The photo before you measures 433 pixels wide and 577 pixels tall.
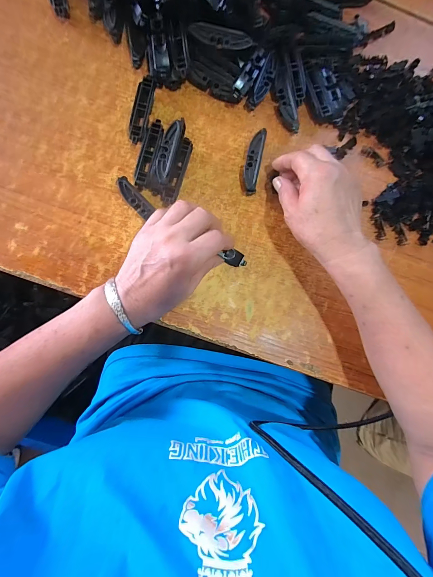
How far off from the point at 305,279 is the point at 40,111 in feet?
1.23

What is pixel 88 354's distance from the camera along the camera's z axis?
0.933 feet

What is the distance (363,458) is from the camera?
0.93 metres

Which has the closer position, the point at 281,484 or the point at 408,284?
the point at 281,484

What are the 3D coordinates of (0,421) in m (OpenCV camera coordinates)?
(-0.189, 0.116, 0.254)

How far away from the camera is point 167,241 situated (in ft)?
0.89

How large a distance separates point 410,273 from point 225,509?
34.6 centimetres

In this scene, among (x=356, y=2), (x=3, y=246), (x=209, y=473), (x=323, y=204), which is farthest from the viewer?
(x=356, y=2)

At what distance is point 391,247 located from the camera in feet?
1.23

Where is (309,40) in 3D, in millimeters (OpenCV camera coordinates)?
(118, -315, 370)

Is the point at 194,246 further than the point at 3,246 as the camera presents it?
No

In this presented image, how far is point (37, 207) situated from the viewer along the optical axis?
1.105 ft

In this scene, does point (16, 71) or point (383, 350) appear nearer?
point (383, 350)

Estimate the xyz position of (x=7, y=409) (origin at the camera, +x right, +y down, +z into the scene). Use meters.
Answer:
(-0.184, 0.107, 0.256)

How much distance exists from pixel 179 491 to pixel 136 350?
0.22m

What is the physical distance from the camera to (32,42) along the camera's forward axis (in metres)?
0.35

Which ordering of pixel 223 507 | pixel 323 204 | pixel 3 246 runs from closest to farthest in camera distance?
pixel 223 507 < pixel 323 204 < pixel 3 246

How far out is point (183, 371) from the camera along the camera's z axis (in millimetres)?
399

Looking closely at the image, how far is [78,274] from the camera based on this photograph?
33.6 centimetres

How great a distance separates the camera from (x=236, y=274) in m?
0.35

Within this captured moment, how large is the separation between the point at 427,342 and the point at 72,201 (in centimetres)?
40.2

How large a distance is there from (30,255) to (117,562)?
0.30 metres

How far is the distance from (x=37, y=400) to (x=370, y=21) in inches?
23.50
